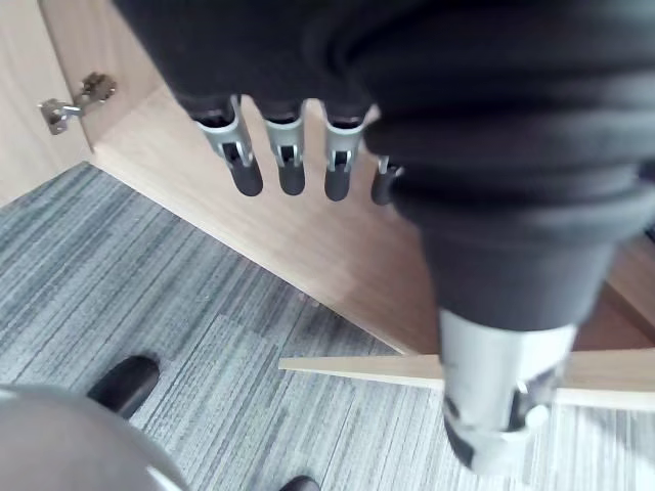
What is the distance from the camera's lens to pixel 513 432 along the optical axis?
7.8cm

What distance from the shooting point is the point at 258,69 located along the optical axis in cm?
6.0

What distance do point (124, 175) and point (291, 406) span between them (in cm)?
48.1

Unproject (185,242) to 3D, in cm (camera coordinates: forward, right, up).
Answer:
(54.4, -26.2, 1.9)

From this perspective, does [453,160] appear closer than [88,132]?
Yes

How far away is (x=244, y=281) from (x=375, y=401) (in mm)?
357

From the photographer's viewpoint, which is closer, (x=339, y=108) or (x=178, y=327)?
(x=339, y=108)

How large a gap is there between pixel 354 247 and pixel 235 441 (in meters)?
0.395

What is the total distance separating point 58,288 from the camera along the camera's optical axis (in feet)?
1.472

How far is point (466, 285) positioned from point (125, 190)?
23.97 inches

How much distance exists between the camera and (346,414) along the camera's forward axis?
59.2cm

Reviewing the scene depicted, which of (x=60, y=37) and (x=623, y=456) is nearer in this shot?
(x=60, y=37)

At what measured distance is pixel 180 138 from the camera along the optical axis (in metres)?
0.522

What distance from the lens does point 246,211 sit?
1.787 feet

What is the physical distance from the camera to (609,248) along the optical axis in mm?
52

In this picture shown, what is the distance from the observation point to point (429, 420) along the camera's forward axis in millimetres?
674

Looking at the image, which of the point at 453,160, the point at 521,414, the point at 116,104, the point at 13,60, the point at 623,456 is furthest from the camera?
the point at 623,456

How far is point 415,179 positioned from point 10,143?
1.554 feet

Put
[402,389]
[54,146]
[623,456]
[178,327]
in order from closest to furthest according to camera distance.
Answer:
[54,146]
[178,327]
[402,389]
[623,456]

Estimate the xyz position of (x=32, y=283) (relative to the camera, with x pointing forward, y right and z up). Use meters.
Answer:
(0.436, -0.430, -0.043)

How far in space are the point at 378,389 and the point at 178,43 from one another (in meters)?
0.672

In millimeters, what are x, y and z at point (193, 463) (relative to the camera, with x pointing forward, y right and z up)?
(465, -212, -317)

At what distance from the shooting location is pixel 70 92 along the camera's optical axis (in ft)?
1.138
